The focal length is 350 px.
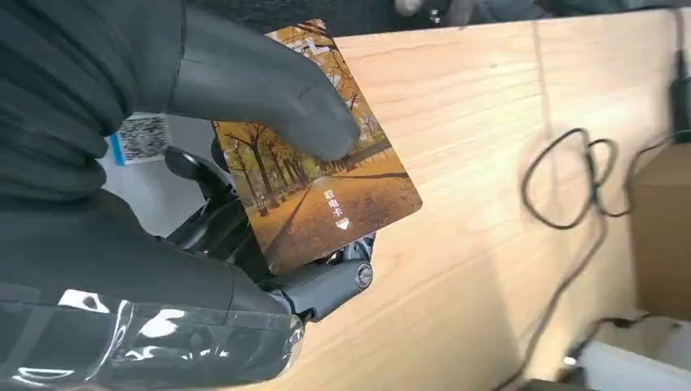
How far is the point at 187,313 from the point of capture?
0.074 m

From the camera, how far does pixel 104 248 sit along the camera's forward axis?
0.065 meters

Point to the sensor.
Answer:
[143, 138]

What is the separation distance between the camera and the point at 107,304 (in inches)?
2.50

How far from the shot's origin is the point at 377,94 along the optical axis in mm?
251

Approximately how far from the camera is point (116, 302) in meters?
0.065

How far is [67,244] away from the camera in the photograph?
0.200 feet

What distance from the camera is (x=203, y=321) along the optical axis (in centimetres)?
7.6

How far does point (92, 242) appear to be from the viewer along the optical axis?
0.064m

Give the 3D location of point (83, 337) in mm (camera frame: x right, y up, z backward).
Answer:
(-46, -25, -62)

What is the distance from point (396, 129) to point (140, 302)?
0.221 metres

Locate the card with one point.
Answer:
(326, 191)

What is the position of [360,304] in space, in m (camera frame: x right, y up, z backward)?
(0.010, -0.076, -0.254)
